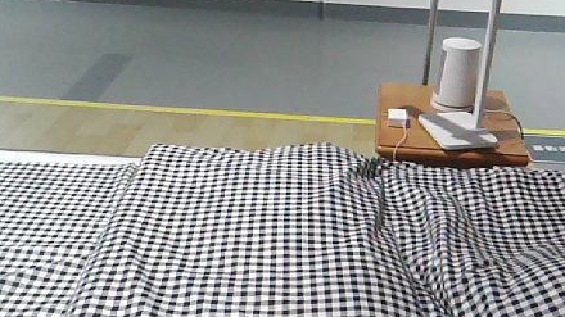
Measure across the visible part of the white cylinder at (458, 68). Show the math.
Physical size: about 20.1 cm
Edges: (451, 109), (465, 38)
Size in the image = sqrt((465 - 451)^2 + (109 - 38)^2) = 72 px
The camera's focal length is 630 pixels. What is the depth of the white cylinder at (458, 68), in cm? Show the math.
Distance from the camera = focal length * physical size / size in the image = 630 * 20.1 / 72 = 175.9 cm
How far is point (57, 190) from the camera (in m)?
1.358
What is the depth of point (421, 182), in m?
1.401
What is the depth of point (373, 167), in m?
1.415
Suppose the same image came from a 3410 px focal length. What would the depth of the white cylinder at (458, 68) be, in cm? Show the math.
Distance from the camera = focal length * physical size / size in the image = 3410 * 20.1 / 72 = 952.0 cm
